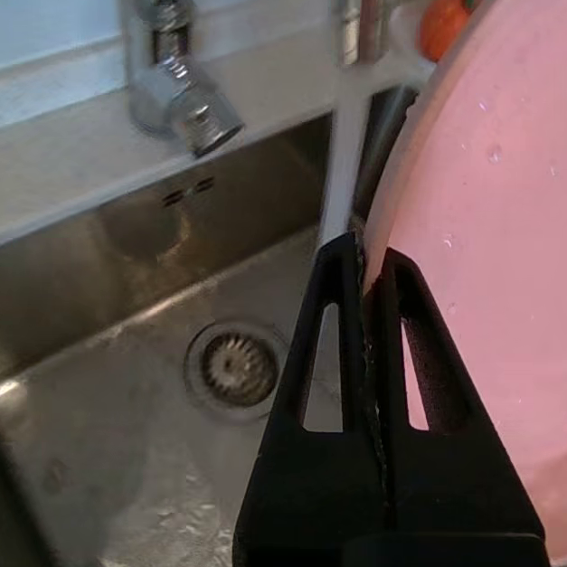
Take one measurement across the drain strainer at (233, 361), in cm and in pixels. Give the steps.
Physical size ≈ 10.9 cm
Endpoints: (218, 412), (246, 322)
Size in pixels = √((246 − 218)² + (412 − 322)²) = 94 px
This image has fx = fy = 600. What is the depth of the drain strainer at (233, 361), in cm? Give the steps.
Distance from the camera = focal length × physical size ÷ size in pixels = 600 × 10.9 ÷ 94 = 69.6 cm
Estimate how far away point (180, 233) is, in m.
0.585
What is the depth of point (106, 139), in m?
0.489
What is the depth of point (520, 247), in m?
0.167
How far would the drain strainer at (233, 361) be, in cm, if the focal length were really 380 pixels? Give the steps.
Distance from the camera = focal length × physical size ÷ size in pixels = 380 × 10.9 ÷ 94 = 44.1 cm
